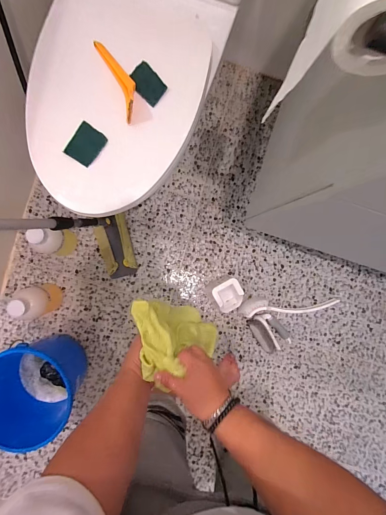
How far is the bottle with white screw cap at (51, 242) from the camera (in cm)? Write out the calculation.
Edge pixels: (26, 240), (77, 242)
Real size ≈ 16.1 cm
Size in the image = √((77 − 26)² + (242 − 240)²) = 51 px
Focal length ≈ 270 px
Distance = focal length × real size ÷ size in the image = 270 × 16.1 ÷ 51 = 85.2 cm
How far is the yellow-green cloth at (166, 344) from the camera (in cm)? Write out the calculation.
Edge pixels: (138, 332), (217, 332)
Real size ≈ 15.0 cm
Size in the image = 217 − 138 = 79 px
Distance = focal length × real size ÷ size in the image = 270 × 15.0 ÷ 79 = 51.3 cm
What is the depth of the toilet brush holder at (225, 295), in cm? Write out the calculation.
Edge pixels: (222, 281), (236, 308)
Real size ≈ 10.7 cm
Size in the image = √((236 − 222)² + (308 − 281)²) = 30 px
Distance = focal length × real size ÷ size in the image = 270 × 10.7 ÷ 30 = 96.3 cm
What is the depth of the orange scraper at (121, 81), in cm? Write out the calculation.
Edge pixels: (95, 41), (130, 123)
Real size ≈ 17.3 cm
Size in the image = √((130 − 95)² + (123 − 41)²) = 89 px
Distance = focal length × real size ÷ size in the image = 270 × 17.3 ÷ 89 = 52.5 cm
